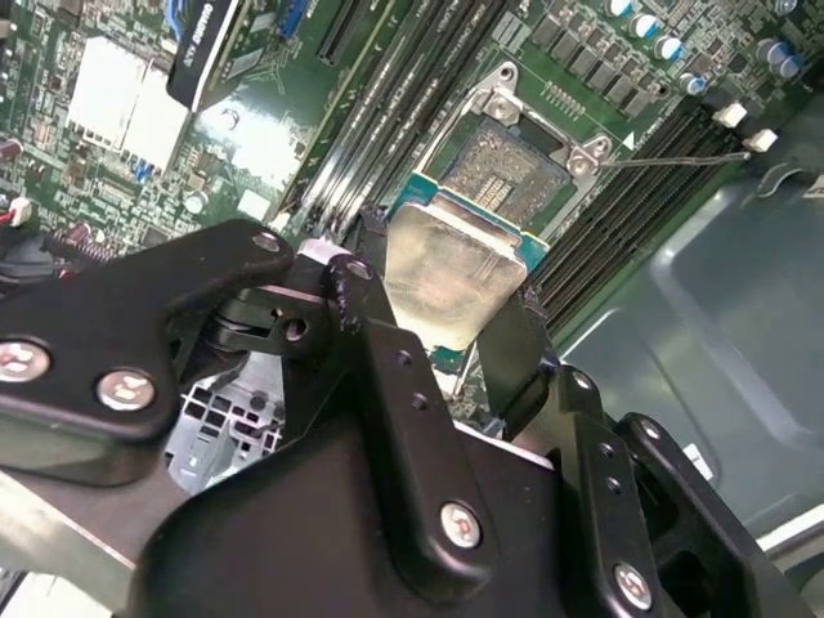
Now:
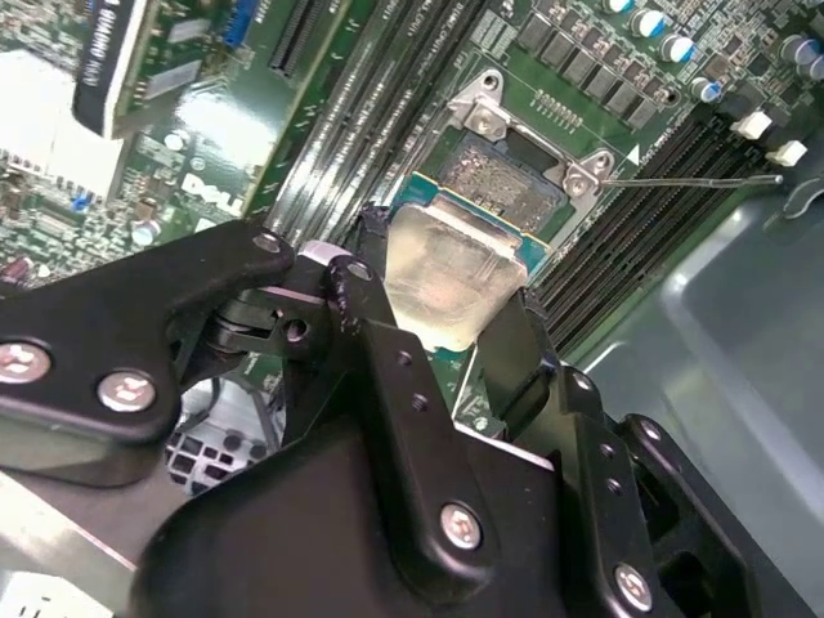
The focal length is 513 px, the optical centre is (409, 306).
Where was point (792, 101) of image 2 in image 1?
[766, 95]
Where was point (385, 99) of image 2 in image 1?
[415, 86]
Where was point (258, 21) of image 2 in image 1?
[308, 16]
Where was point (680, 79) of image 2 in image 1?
[670, 74]
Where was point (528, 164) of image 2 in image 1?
[537, 146]
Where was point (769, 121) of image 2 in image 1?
[745, 112]
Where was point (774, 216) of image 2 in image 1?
[750, 196]
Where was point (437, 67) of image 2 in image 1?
[461, 60]
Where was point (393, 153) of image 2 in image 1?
[420, 135]
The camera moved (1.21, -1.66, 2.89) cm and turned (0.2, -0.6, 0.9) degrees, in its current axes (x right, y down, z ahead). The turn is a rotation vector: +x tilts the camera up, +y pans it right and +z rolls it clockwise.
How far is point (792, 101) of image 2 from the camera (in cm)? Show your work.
Match in image 1: (766, 95)
Lens distortion: small
With the camera's turn undone = (766, 95) rotated by (-0.2, 0.6, -0.9) degrees = (770, 90)
Parallax in x = 770 - 792 = -22 px
Pixels from centre = 770 - 409 = 361 px
Depth = (focal length × move right - pixels from centre × move ahead) / parallax = (513 × 1.21 - 361 × 2.89) / (-22) = (620.73 - 1043.29) / (-22) = -422.56 / (-22) = 19.2 cm
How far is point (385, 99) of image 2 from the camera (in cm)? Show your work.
Match in image 1: (415, 86)
Lens distortion: small
With the camera's turn undone = (415, 86) rotated by (-0.2, 0.6, -0.9) degrees = (417, 88)
Parallax in x = 417 - 385 = 32 px
Pixels from centre = 417 - 409 = 8 px
Depth = (focal length × move right - pixels from centre × move ahead) / parallax = (513 × 1.21 - 8 × 2.89) / 32 = (620.73 - 23.12) / 32 = 597.61 / 32 = 18.7 cm
